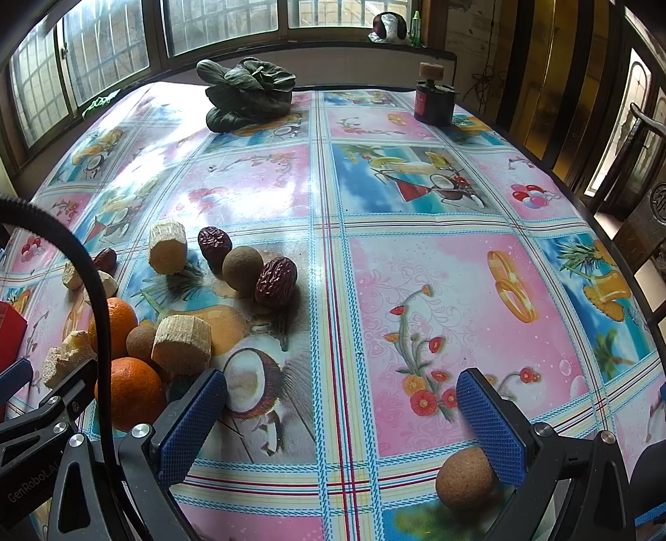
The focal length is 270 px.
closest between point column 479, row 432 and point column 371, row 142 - Point column 479, row 432
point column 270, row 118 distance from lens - 33 centimetres
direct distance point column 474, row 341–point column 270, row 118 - 37 centimetres
